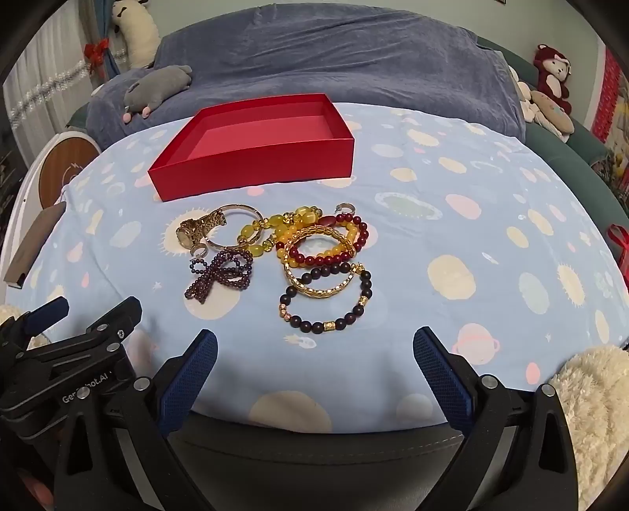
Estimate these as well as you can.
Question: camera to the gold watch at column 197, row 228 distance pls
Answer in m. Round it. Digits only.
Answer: 0.21

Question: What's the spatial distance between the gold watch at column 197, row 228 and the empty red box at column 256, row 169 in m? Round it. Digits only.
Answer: 0.09

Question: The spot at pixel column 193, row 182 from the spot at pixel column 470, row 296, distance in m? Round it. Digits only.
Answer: 0.31

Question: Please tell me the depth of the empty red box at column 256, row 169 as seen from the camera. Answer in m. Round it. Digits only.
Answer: 0.25

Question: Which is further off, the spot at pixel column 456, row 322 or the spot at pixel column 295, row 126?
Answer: spot at pixel column 295, row 126

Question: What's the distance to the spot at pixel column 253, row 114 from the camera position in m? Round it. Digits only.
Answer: 0.39

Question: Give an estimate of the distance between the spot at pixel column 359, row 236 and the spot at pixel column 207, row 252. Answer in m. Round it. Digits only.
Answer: 0.14

